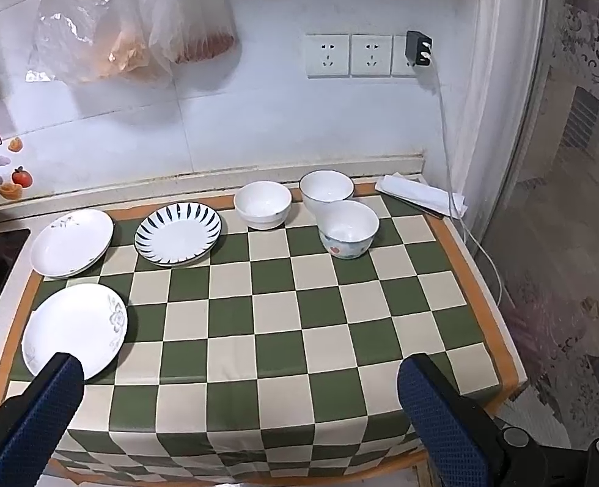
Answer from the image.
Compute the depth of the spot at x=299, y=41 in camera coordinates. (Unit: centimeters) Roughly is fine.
64 centimeters

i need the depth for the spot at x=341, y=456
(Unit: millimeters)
565 millimeters

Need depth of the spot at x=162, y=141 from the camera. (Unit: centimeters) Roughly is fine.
75 centimeters

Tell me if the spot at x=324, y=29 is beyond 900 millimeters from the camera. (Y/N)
N

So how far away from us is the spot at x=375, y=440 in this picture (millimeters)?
520 millimeters

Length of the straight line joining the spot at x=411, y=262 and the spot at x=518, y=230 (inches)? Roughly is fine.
12 inches

